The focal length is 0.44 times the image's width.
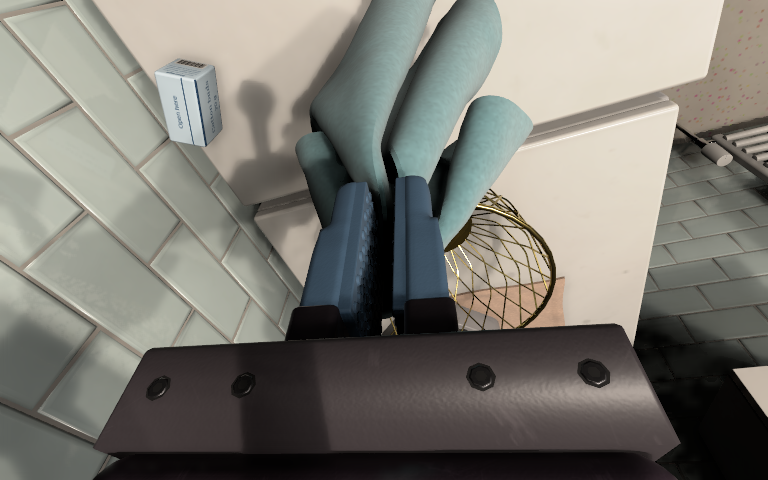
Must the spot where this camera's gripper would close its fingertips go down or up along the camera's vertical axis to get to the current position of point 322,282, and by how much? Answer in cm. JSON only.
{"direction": "down", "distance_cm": 1.8}

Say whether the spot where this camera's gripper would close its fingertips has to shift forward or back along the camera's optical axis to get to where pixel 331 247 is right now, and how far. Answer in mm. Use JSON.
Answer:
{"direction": "back", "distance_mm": 34}

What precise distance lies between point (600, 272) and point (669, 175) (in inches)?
36.27

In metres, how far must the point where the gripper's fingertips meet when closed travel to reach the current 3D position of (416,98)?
0.064

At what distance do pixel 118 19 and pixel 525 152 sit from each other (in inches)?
18.21

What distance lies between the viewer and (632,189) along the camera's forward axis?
1.487 feet

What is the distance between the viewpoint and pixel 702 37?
1.112 ft

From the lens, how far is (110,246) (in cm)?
34.2

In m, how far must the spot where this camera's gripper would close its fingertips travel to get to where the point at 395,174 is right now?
0.025

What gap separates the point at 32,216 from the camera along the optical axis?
0.287 m

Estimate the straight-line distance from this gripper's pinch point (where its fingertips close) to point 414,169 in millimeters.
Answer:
23

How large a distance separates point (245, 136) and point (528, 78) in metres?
0.333

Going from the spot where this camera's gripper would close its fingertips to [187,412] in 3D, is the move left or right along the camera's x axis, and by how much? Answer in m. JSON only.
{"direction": "left", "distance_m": 0.038}

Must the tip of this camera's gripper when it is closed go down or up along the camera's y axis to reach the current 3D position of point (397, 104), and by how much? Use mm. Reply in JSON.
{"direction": "up", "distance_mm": 87}

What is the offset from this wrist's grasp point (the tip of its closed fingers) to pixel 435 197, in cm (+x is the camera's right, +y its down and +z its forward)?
(2.5, -1.5, 5.2)

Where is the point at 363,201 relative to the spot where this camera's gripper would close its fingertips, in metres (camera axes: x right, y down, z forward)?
(-0.009, -0.005, -0.020)

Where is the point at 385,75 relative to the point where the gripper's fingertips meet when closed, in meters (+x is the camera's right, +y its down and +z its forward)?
(-0.001, -0.070, 0.035)

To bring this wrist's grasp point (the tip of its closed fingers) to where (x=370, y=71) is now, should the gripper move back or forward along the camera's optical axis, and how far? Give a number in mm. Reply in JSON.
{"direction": "forward", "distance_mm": 37}

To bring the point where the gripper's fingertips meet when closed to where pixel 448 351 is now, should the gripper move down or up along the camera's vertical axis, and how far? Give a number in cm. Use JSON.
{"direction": "down", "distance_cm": 2.8}

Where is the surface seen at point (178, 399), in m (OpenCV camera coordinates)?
(-0.038, 0.030, 0.066)
